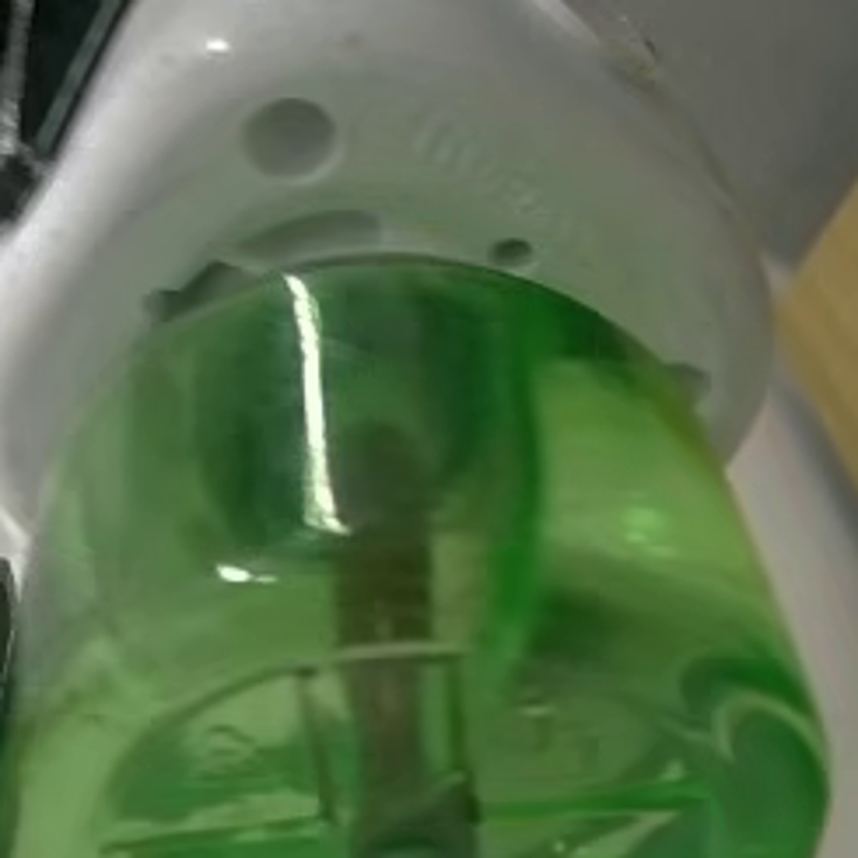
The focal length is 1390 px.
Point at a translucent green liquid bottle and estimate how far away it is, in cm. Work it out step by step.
Pixel: (330, 656)
Opposite edges: (21, 613), (822, 746)
Apparent span = √((822 − 21)² + (746 − 613)²) = 812 px
Actual span ≈ 5.0 cm
Depth = focal length × actual span / apparent span = 1390 × 5.0 / 812 = 8.6 cm
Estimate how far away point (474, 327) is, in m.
0.090
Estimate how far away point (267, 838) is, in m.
0.089
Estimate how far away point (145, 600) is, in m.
0.084
